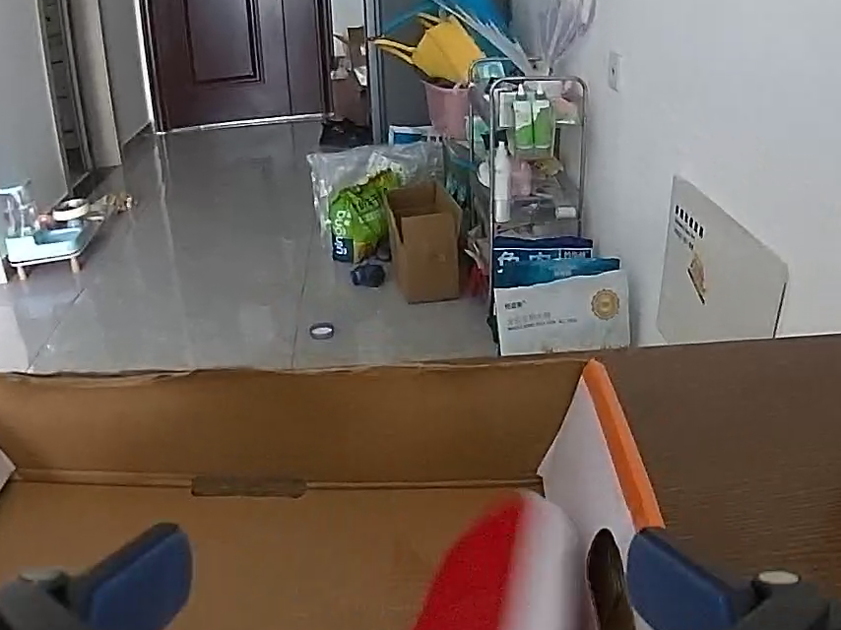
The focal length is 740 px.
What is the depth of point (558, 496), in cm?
32.4
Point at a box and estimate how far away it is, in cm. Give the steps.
Position in the image: (422, 217)
Edge pixels: (391, 244), (459, 239)
Apparent span = √((459 - 391)² + (244 - 239)²) = 68 px
Physical span ≈ 19.7 cm
Distance from the camera = focal length · physical span / apparent span = 740 · 19.7 / 68 = 214.4 cm
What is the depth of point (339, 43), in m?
4.131
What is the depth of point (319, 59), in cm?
421.7
